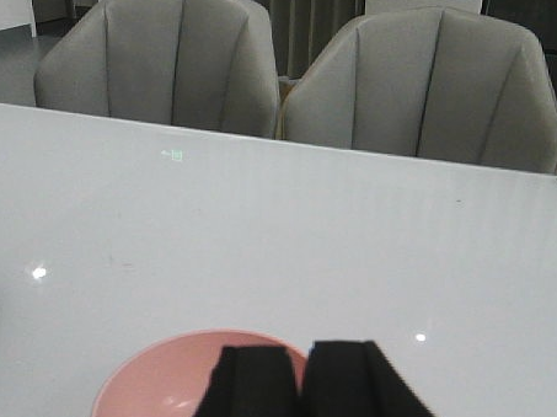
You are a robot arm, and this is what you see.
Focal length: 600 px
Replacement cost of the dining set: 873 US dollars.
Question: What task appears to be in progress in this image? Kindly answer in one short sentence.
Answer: The gripper appears to be approaching or handling a round pink dish on the table.

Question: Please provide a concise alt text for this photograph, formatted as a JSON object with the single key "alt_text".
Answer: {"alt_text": "A dark gripper in front of a round pink dish on a glossy white table, with two grey upholstered chairs behind it."}

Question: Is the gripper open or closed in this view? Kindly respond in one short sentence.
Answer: The gripper appears to be closed or nearly closed.

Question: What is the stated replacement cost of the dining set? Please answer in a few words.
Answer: 873 US dollars

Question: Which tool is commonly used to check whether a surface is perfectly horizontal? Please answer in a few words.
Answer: A spirit level

Question: Checking: how far is the bowl seen at <160, 405> from my camera right now?
Answer: 36.0 centimetres.

